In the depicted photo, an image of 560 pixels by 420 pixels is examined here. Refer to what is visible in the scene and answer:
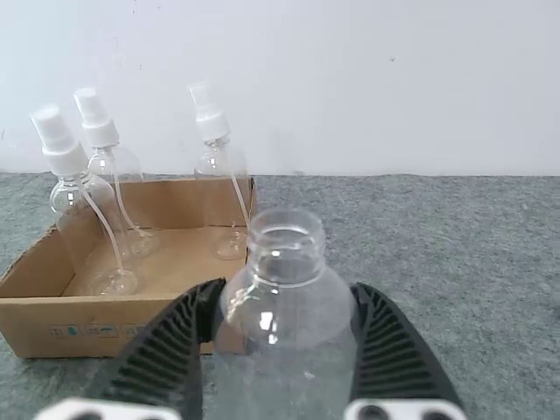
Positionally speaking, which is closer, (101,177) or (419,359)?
(419,359)

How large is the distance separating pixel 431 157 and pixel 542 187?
12.1cm

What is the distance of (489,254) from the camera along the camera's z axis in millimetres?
345

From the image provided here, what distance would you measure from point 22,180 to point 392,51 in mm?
467

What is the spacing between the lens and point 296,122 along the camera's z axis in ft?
1.501

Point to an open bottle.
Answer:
(282, 257)

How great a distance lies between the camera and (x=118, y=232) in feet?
1.063

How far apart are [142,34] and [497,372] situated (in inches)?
17.42

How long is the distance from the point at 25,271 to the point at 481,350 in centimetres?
31.6

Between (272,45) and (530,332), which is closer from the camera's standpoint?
(530,332)

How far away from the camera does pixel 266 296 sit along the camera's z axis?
116mm

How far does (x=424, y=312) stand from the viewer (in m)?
0.291

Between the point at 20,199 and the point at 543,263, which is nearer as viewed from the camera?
the point at 543,263

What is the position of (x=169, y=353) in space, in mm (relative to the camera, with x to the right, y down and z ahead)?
(-28, 34, 93)

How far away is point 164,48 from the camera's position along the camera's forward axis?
0.428 m

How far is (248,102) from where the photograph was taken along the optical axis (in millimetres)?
450

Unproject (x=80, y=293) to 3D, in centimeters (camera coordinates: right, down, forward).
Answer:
(-16.7, 6.7, 32.0)

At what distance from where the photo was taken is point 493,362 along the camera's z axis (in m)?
0.254
